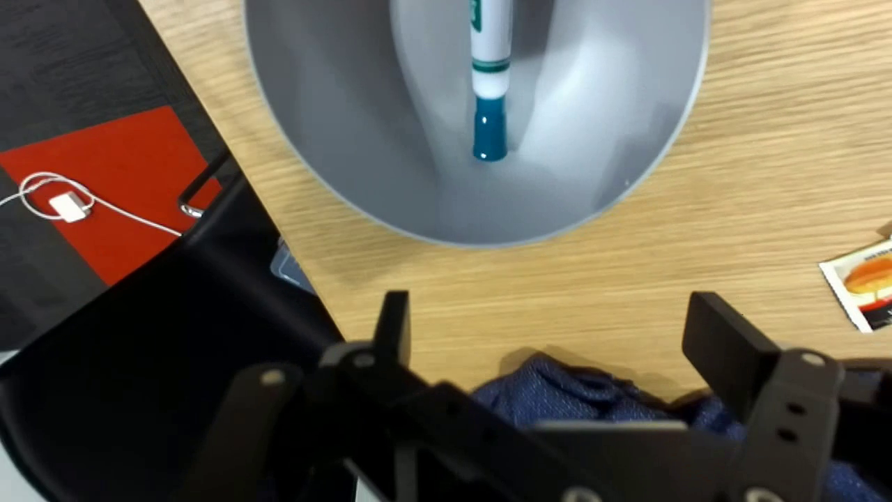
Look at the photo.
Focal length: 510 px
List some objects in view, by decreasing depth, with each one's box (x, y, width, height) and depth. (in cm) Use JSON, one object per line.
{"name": "white charging cable", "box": [0, 172, 181, 65], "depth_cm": 139.1}
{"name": "black chair", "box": [0, 176, 342, 326], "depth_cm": 53.5}
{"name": "dark blue cloth", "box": [473, 355, 411, 147], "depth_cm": 35.3}
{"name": "condiment packet", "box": [819, 240, 73, 93], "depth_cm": 29.0}
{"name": "gray bowl", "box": [245, 0, 465, 247], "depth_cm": 24.9}

